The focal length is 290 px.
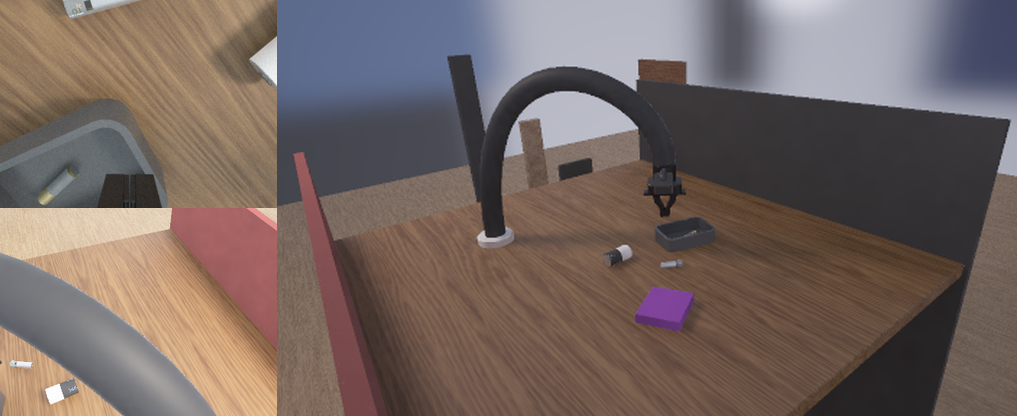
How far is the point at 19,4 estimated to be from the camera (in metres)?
0.183

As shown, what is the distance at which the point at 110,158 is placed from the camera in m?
0.232

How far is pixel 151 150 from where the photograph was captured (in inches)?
9.05

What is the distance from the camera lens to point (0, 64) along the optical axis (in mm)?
199

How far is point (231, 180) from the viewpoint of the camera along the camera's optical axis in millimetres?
250

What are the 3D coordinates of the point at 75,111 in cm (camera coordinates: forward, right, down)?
(21.4, -4.8, 0.6)

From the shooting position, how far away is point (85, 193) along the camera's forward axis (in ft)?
0.809

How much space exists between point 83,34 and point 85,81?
0.033m

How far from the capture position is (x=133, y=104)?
0.216m

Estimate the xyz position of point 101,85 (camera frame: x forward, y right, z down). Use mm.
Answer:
(209, -27, -13)

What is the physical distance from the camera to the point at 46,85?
20.7 centimetres

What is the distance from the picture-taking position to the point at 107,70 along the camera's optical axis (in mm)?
204

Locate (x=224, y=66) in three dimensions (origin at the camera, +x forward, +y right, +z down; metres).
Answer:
(0.206, 0.060, -0.026)
